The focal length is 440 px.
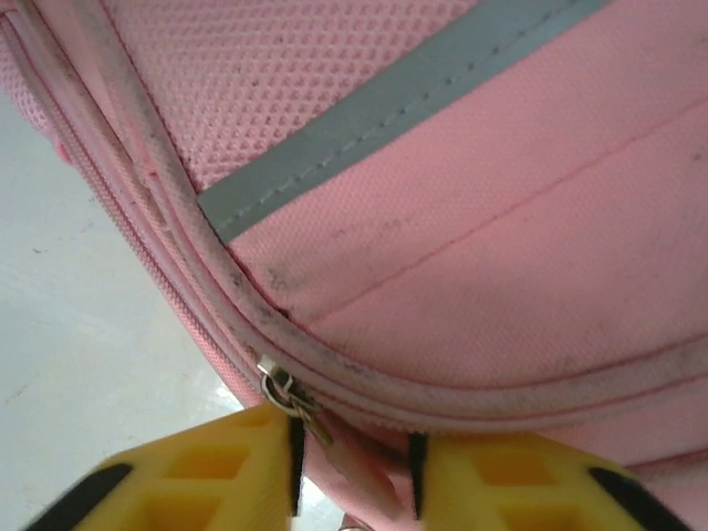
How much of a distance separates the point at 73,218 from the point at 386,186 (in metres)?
0.213

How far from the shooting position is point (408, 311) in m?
0.072

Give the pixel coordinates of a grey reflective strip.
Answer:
[364,122]

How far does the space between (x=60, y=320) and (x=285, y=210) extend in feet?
0.687

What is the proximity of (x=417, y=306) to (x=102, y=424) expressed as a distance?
214 millimetres

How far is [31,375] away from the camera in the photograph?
0.226m

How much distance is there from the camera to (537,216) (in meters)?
0.068

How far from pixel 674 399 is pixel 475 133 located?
0.166ft

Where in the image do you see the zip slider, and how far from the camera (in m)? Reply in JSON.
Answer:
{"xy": [283, 391], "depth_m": 0.075}

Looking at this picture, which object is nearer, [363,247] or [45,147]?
[363,247]

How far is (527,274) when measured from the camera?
6.9 cm

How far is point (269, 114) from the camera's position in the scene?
70mm

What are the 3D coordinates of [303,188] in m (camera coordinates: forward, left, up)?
(0.070, 0.008, 0.012)

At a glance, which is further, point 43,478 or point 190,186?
point 43,478

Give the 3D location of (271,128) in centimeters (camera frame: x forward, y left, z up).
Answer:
(7.0, 1.3, 2.2)

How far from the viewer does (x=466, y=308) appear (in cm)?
7.0

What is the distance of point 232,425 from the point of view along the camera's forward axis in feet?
0.252

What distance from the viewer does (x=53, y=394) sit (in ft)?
0.733
